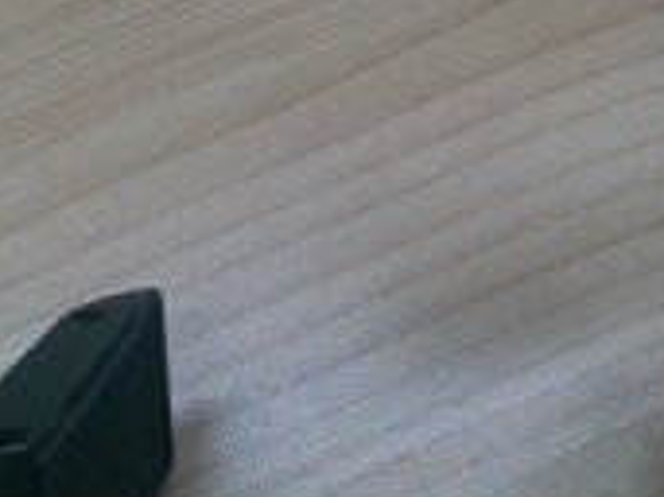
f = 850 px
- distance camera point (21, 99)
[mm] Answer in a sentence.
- The depth of point (21, 99) is 138 mm.
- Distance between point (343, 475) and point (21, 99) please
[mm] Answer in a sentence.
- The estimated distance from point (21, 99) to point (343, 475) is 81 mm.
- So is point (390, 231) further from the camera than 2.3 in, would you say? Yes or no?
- yes
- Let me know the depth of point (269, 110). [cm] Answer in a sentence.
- Along the camera's viewing axis, point (269, 110) is 13.6 cm out.
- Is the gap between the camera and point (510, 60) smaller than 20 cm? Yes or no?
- yes
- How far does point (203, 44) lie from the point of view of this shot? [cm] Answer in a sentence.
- Point (203, 44) has a depth from the camera of 14.4 cm.
